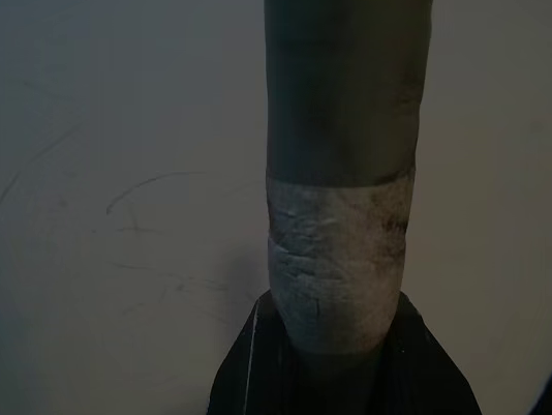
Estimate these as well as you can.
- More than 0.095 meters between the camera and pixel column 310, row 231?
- No
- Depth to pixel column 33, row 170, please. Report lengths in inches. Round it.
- 12 inches
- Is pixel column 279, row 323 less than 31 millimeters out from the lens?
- No
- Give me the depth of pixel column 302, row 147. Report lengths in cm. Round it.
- 6 centimeters
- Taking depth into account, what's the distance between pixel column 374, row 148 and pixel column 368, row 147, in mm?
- 1 millimeter
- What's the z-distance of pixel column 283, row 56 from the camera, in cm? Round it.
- 6 centimeters
